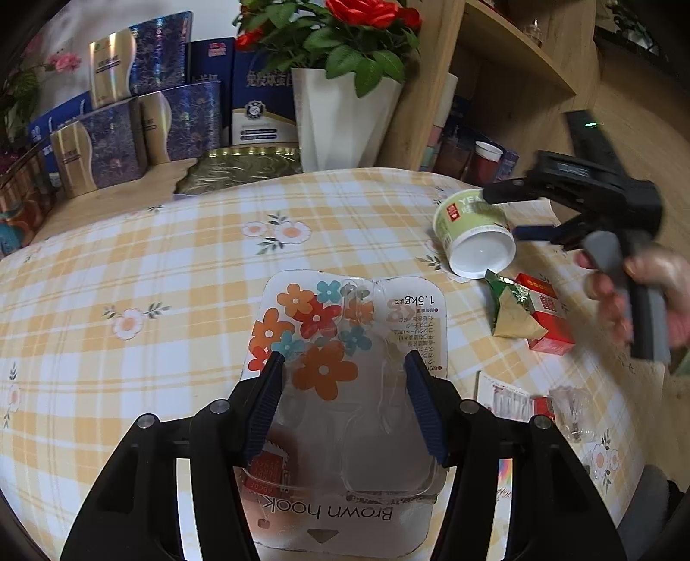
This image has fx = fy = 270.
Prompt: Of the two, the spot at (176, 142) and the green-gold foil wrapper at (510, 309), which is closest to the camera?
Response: green-gold foil wrapper at (510, 309)

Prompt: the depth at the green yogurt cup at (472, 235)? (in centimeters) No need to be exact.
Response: 21

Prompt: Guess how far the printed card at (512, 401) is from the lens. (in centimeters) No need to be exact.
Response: 17

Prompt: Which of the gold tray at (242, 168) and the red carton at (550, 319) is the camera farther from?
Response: gold tray

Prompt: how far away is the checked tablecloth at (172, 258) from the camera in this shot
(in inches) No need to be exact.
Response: 8

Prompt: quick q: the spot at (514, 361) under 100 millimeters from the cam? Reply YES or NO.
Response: NO.

